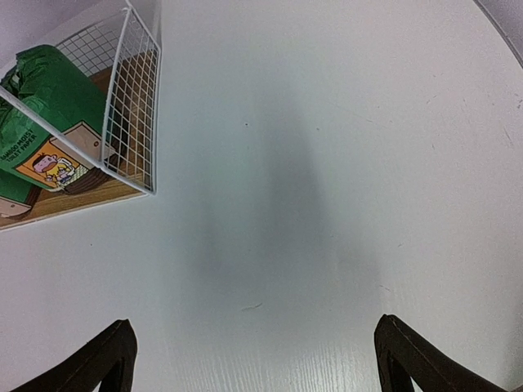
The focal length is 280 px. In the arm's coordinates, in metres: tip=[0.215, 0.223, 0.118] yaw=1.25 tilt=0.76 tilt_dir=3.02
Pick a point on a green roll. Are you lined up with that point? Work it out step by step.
Green roll: at (49, 106)
Where the gripper would land if lowered vertically: (284, 304)
Gap right in the picture ≈ -0.153 m
Gap up in the picture ≈ 0.137 m
Picture right, in the arm's axes = (cos(yaw), sin(yaw)) = (cos(1.25), sin(1.25)) = (0.315, 0.949)
Picture up, in the arm's axes = (-sin(yaw), cos(yaw)) = (-0.949, 0.315)
Move = gap right × picture right + gap up × picture up = -0.153 × (0.315, 0.949) + 0.137 × (-0.949, 0.315) = (-0.178, -0.102) m
New position = tip + move = (0.215, 0.223) + (-0.178, -0.102) = (0.037, 0.121) m
Length of the move = √((-0.178)² + (-0.102)²) = 0.205 m
Lined up (within 0.02 m)? 0.205 ≥ 0.02, so no
